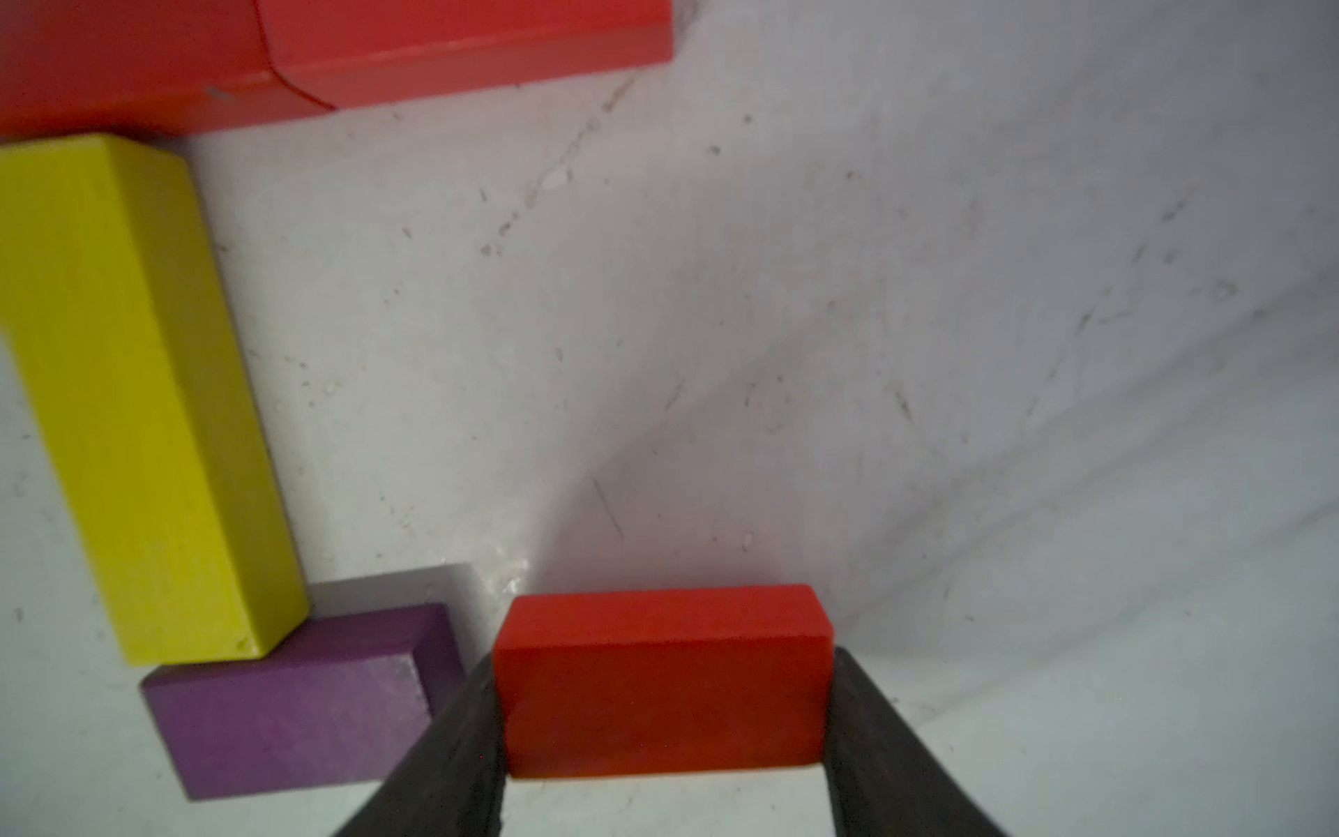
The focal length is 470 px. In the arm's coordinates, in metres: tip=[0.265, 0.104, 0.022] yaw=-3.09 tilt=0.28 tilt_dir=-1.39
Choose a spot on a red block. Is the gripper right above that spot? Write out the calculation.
Red block: pixel (662, 646)
Where the gripper would land: (664, 678)
Gap right in the image ≈ 0.001 m
Gap up in the image ≈ 0.014 m
Image right, in the arm's axes = (cos(yaw), sin(yaw)) = (cos(-3.09), sin(-3.09)) = (-0.999, -0.052)
Image up, in the arm's axes = (-sin(yaw), cos(yaw)) = (0.052, -0.999)
Move = gap right · image right + gap up · image up = 0.001 · (-0.999, -0.052) + 0.014 · (0.052, -0.999) = (0.000, -0.014) m
Goal = tip + move = (0.265, 0.104) + (0.000, -0.014) = (0.265, 0.090) m
Distance to move = √(0.000² + (-0.014)²) = 0.014 m
Lined up (within 0.02 m)? 0.014 < 0.02, so yes
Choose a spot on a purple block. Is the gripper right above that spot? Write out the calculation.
Purple block: pixel (289, 704)
Where the gripper would land: (664, 678)
Gap right in the image ≈ -0.075 m
Gap up in the image ≈ -0.005 m
Image right, in the arm's axes = (cos(yaw), sin(yaw)) = (cos(-3.09), sin(-3.09)) = (-0.999, -0.052)
Image up, in the arm's axes = (-sin(yaw), cos(yaw)) = (0.052, -0.999)
Move = gap right · image right + gap up · image up = -0.075 · (-0.999, -0.052) + (-0.005) · (0.052, -0.999) = (0.075, 0.009) m
Goal = tip + move = (0.265, 0.104) + (0.075, 0.009) = (0.340, 0.113) m
Distance to move = √(0.075² + 0.009²) = 0.076 m
Lined up (within 0.02 m)? 0.076 ≥ 0.02, so no
